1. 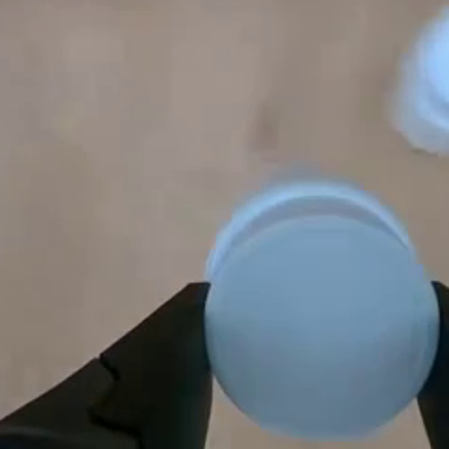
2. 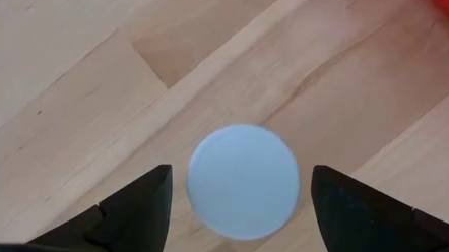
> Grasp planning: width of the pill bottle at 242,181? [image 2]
roughly 0.033 m
